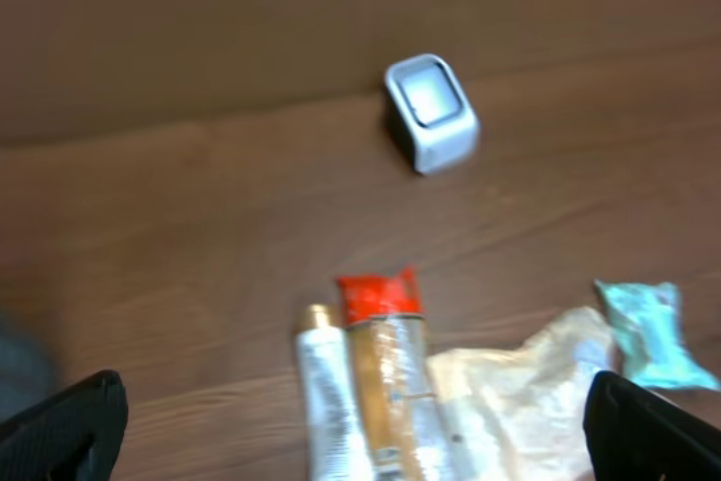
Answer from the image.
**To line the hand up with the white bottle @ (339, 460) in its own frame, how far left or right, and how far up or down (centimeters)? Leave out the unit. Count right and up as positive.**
[-0.8, -26.8]

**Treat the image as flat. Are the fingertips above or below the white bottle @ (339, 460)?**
above

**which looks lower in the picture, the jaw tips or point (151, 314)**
the jaw tips

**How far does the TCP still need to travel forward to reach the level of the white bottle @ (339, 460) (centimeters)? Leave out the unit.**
18.6

